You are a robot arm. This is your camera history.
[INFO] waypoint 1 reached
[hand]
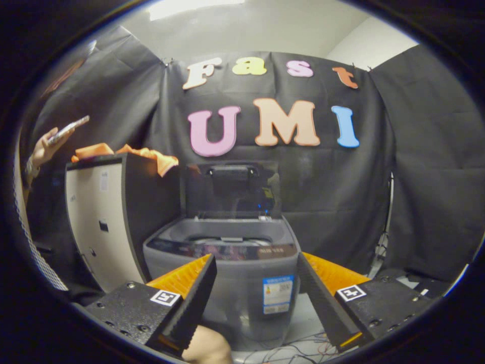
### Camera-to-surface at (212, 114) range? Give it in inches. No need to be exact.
31 inches

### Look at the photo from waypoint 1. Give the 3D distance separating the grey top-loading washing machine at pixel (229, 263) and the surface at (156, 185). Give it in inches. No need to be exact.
12 inches

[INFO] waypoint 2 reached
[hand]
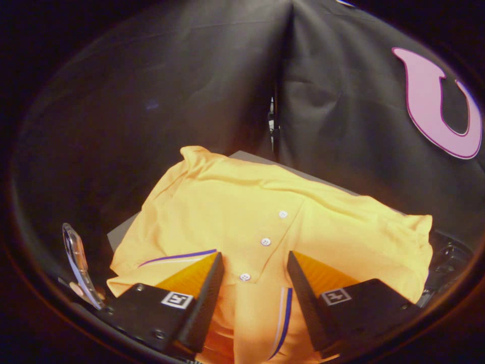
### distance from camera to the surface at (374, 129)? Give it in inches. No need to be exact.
10 inches

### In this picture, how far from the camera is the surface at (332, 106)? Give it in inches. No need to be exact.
12 inches

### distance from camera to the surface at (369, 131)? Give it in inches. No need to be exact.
11 inches

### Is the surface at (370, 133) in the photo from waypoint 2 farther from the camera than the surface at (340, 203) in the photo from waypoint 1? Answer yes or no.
no

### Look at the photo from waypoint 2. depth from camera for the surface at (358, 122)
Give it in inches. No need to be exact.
11 inches

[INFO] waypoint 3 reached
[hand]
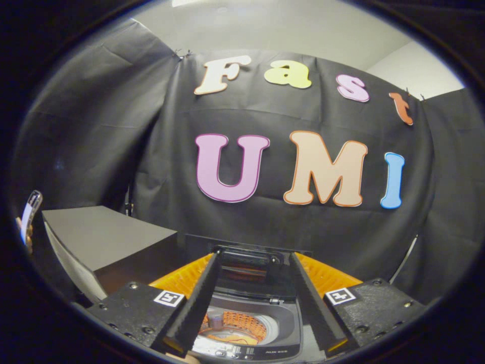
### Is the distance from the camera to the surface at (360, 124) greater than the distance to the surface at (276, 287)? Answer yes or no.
yes

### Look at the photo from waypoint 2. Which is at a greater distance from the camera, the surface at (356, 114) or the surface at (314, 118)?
the surface at (314, 118)

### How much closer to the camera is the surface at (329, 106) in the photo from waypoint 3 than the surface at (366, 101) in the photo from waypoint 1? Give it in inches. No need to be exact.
7 inches

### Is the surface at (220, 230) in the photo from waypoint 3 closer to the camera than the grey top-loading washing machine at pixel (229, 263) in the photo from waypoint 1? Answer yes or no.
no

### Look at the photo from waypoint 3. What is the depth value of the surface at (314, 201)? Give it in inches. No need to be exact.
23 inches

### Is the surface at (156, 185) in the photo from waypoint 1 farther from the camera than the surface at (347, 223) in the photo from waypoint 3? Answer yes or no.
no

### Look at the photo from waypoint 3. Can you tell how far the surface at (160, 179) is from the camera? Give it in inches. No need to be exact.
28 inches

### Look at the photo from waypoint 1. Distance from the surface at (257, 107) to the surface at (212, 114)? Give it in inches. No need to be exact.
9 inches

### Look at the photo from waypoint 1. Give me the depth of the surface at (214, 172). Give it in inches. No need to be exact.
21 inches

